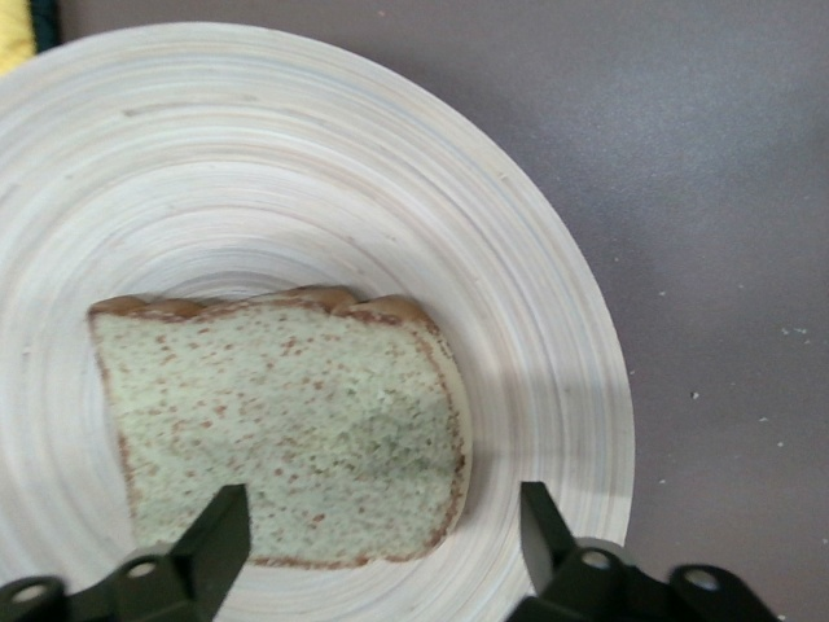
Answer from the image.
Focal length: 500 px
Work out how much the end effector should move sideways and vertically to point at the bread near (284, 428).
Left: 3.8 centimetres, up: 1.5 centimetres.
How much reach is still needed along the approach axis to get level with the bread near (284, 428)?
2.4 centimetres.
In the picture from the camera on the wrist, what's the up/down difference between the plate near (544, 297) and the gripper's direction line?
Up: 6.4 centimetres.
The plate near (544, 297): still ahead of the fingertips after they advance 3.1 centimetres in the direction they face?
No.
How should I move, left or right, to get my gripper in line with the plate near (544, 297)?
Right.
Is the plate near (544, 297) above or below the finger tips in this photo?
Above.
